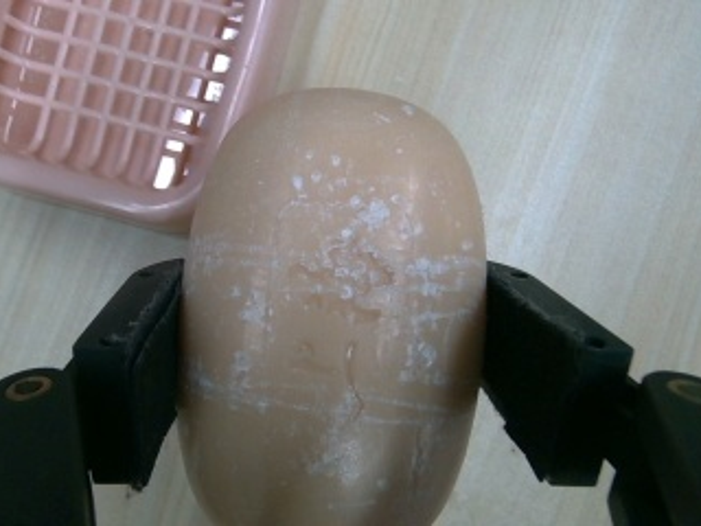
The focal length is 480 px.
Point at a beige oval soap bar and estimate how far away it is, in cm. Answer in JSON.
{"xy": [336, 307], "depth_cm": 7.3}
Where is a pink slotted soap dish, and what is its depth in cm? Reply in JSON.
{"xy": [93, 99], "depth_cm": 14.0}
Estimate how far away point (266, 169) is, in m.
0.077
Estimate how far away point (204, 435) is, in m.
0.078
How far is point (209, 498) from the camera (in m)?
0.080
